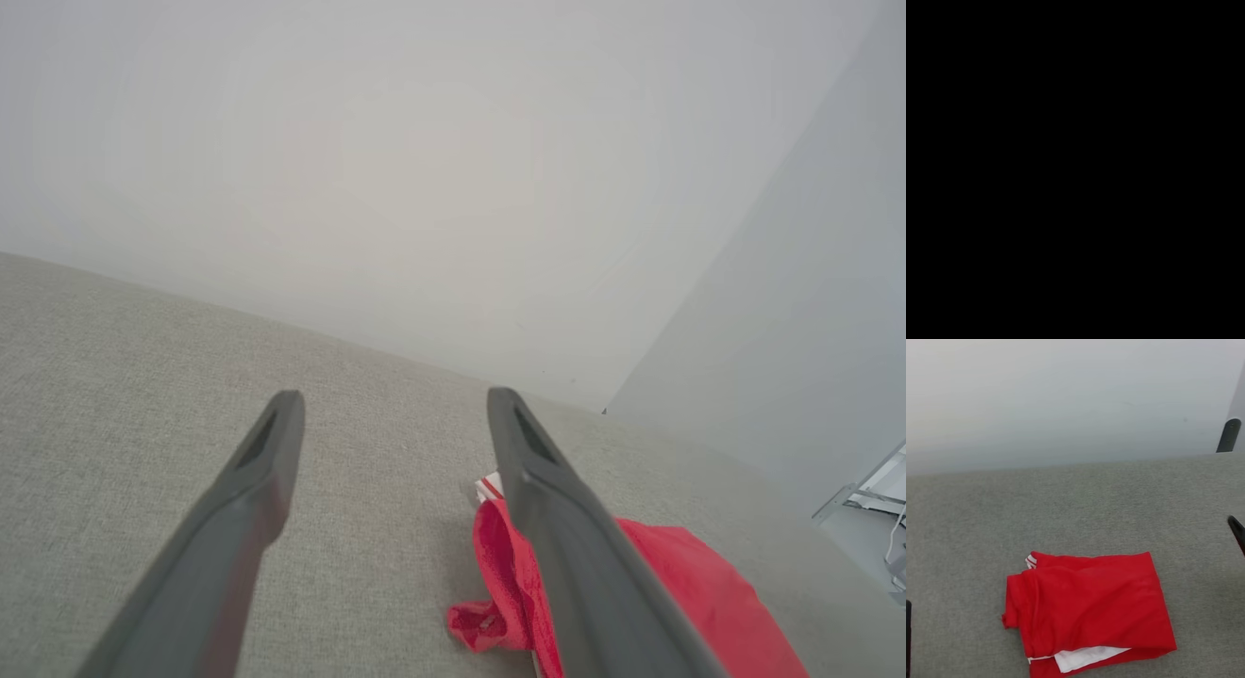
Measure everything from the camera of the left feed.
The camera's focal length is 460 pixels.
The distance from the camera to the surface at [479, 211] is 630 mm.
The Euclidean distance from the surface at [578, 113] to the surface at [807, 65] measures 336 mm.
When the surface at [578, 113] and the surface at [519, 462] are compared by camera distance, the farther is the surface at [578, 113].
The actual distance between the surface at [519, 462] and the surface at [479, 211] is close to 585 mm.
